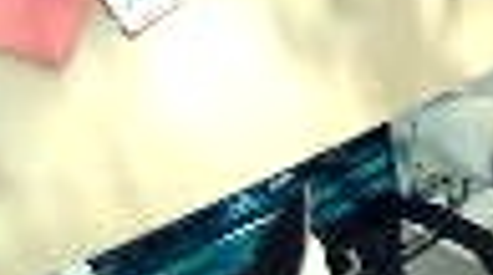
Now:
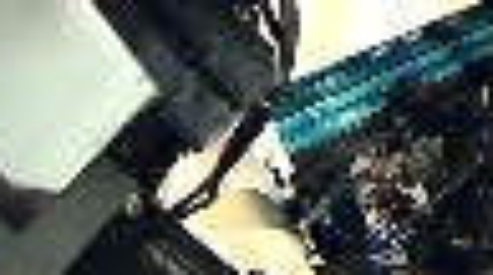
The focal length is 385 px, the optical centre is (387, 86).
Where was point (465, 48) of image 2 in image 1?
[356, 183]
